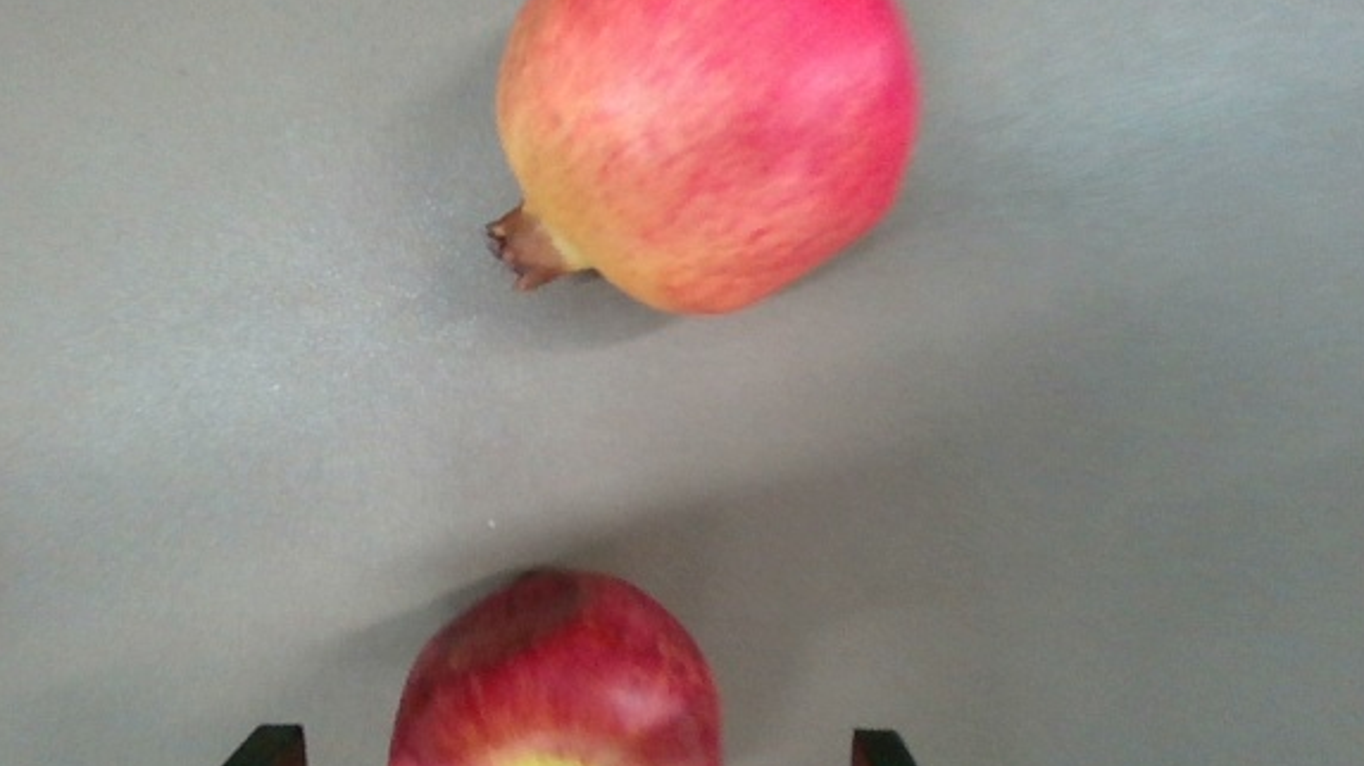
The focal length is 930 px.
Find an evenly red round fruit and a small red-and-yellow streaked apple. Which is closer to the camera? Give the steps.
Evenly red round fruit: pixel (705, 93), depth: about 14.3 cm
Small red-and-yellow streaked apple: pixel (560, 762), depth: about 16.8 cm
Comparison: 14.3 < 16.8
Answer: evenly red round fruit
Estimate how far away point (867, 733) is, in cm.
14.6
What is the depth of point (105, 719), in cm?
23.4
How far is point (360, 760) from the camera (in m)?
0.236
